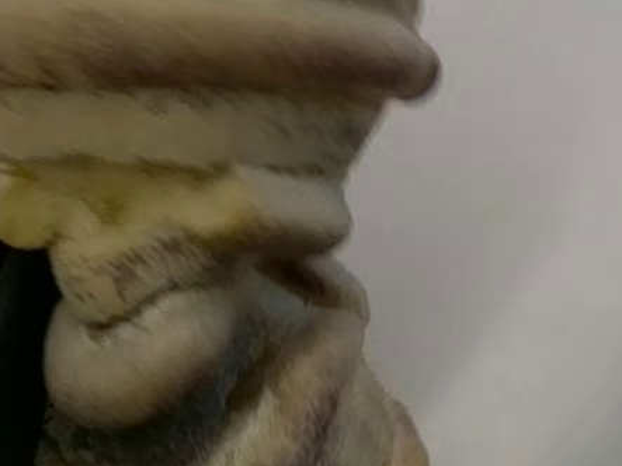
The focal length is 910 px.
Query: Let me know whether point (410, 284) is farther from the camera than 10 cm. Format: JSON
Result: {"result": true}
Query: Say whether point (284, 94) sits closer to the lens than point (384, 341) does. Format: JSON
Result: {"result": true}
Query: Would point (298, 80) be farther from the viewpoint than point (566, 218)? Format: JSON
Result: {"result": false}
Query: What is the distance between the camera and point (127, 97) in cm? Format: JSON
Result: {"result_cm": 8.3}
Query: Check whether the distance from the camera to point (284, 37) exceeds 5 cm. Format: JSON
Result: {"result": true}
